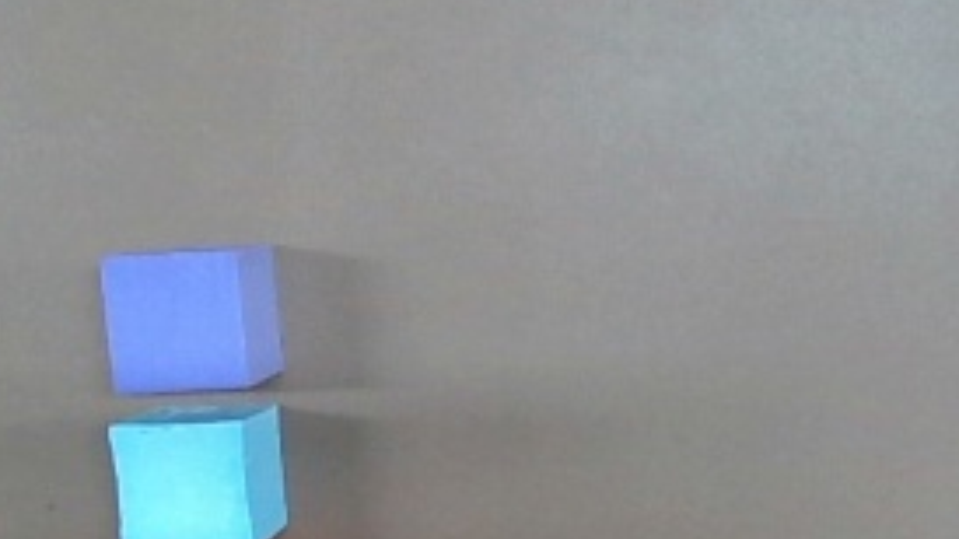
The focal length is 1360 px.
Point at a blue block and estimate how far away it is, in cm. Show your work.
Pixel: (190, 316)
Opposite edges: (108, 327), (279, 313)
Apparent span = √((279 − 108)² + (327 − 313)²) = 172 px
Physical span ≈ 7.5 cm
Depth = focal length × physical span ÷ apparent span = 1360 × 7.5 ÷ 172 = 59.3 cm
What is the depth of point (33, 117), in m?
0.627
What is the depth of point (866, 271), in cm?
62.2
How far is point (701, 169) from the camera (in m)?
0.617
